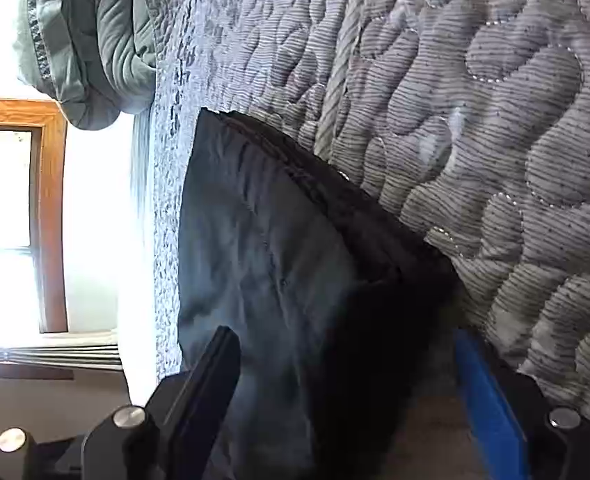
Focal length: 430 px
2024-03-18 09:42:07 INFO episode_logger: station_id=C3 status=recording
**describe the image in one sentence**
A dark folded piece of fabric lies on a grey quilted cover, with black gripper fingers reaching in from the bottom of the frame.

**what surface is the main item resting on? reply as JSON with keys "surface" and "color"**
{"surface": "quilted cover", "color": "grey"}

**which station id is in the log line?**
Station C3

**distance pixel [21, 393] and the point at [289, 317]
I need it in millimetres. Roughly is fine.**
2996

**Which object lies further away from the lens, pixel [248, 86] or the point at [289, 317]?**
pixel [248, 86]

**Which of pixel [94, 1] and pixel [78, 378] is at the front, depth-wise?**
pixel [94, 1]

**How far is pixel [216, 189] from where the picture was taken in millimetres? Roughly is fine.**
227

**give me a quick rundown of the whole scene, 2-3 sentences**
The view is turned sideways and shows a folded black cloth item on a grey quilted cover, with gripper fingers at the bottom edge. Some grey-green fabric sits in the upper left. A bright window with a wooden frame is visible on the left, set in a pale wall.

